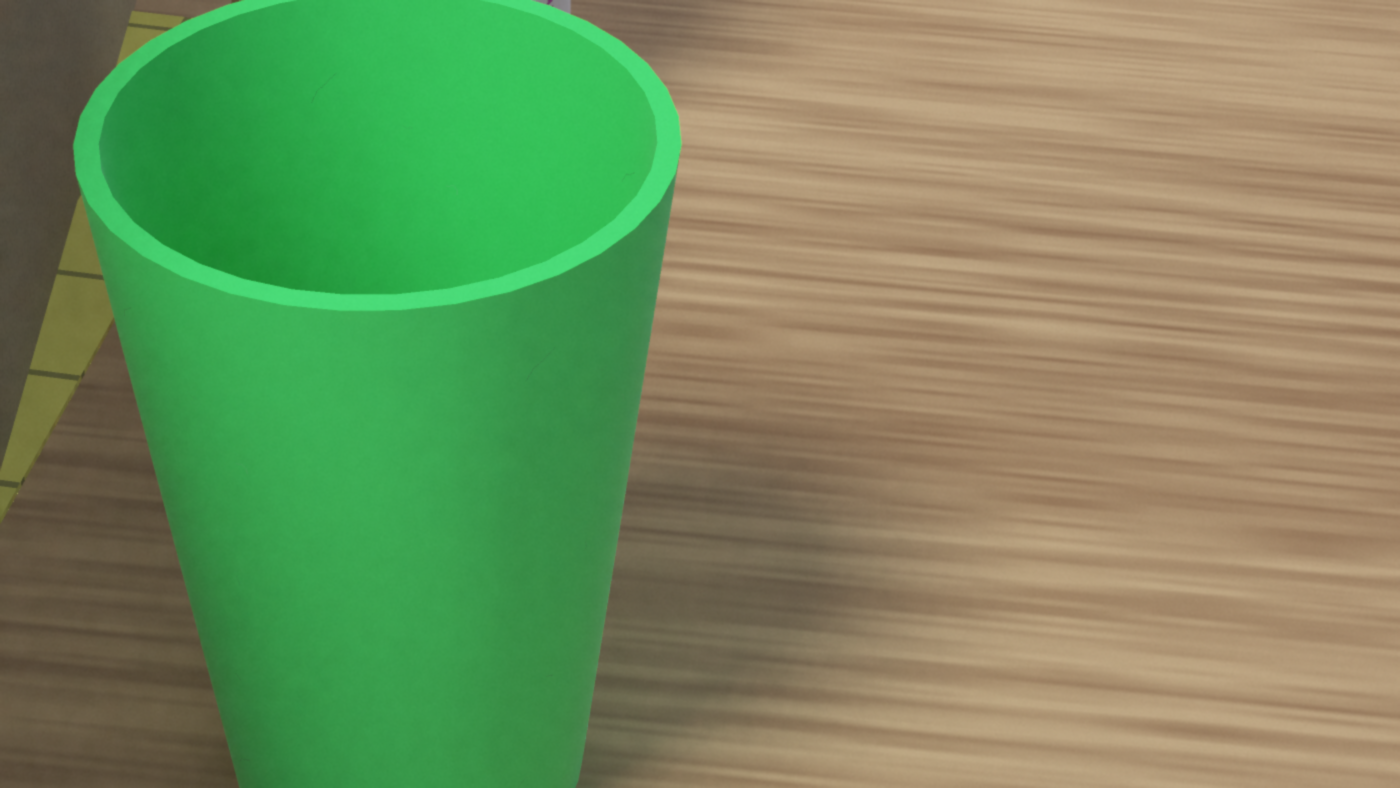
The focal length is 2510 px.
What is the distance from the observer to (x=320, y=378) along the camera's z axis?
0.946 ft

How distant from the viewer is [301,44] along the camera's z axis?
337 mm

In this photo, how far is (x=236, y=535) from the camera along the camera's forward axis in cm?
31.4

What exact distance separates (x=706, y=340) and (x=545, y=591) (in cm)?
14.1

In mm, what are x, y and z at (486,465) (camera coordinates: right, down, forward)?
(-26, 9, 303)

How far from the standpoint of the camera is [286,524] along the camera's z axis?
12.11 inches

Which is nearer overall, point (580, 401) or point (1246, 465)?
point (580, 401)

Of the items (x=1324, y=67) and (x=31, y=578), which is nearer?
(x=31, y=578)

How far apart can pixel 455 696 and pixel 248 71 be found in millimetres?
88

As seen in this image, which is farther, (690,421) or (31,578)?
(690,421)

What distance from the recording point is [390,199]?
13.89 inches

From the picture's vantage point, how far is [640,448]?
0.437m

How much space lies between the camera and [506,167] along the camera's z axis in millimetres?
347

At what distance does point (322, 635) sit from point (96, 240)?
5.9 cm

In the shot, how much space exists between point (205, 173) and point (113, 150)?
0.079 feet

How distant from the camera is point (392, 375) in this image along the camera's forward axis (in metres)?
0.288

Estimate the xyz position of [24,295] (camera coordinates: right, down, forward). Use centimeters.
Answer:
(-11.9, -1.7, 44.1)
